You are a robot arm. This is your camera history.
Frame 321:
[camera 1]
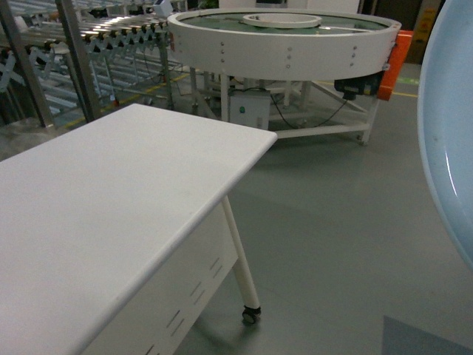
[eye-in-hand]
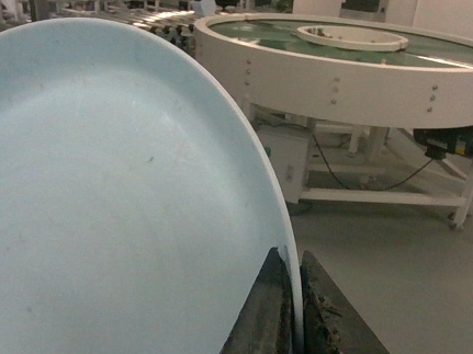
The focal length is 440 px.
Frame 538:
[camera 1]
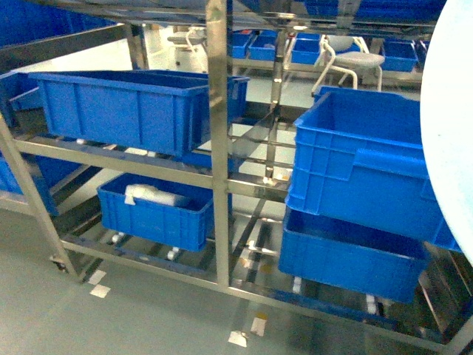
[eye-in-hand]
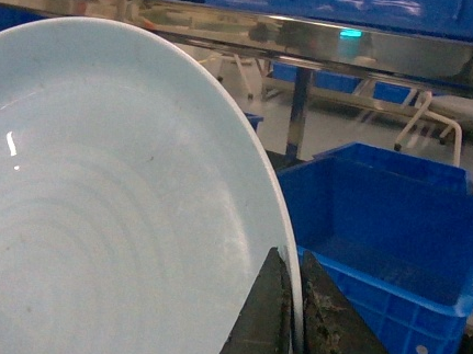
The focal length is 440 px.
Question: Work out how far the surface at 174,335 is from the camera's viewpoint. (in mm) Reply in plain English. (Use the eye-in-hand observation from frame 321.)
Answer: Approximately 108 millimetres.

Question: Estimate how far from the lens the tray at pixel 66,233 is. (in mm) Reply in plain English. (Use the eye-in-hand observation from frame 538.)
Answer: Roughly 135 millimetres from the viewpoint.

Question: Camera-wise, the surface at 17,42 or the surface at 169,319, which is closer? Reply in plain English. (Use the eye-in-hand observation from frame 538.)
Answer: The surface at 169,319.

